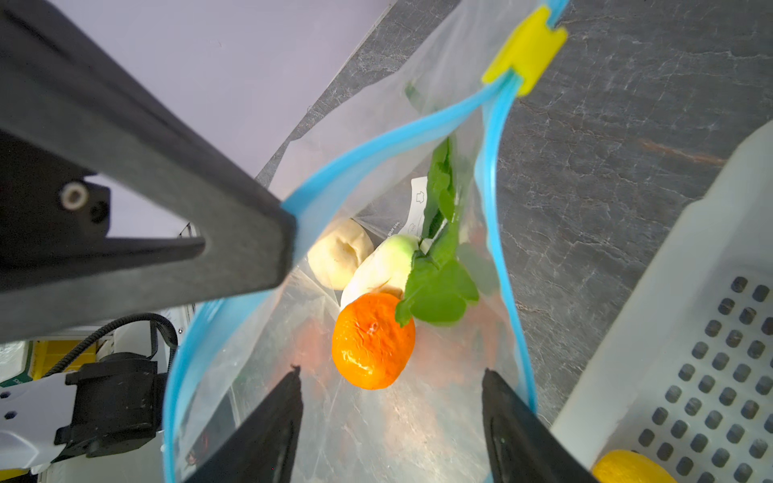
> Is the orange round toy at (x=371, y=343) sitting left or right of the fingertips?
Left
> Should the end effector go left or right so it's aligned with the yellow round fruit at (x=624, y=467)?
Right
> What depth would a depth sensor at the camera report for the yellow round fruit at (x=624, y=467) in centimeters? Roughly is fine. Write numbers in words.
Fifteen centimetres
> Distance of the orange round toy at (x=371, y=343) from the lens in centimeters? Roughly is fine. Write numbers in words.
Eighteen centimetres
